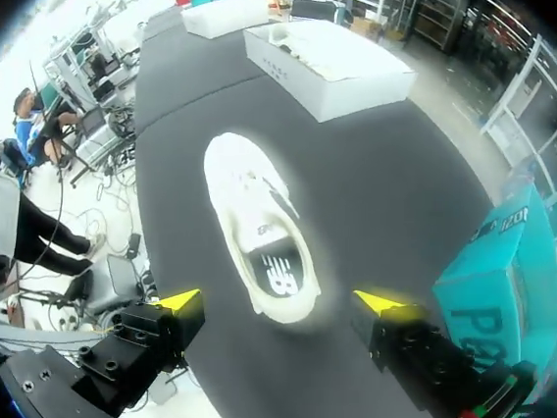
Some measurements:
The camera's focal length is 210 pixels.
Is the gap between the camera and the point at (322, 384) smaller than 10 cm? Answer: no
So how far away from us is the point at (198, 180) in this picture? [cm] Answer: approximately 34.1 cm
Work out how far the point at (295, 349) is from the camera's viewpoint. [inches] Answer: approximately 9.2 in
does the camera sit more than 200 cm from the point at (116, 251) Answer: no
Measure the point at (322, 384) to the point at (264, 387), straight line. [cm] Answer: approximately 8.2 cm
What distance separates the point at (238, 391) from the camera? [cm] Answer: approximately 20.7 cm
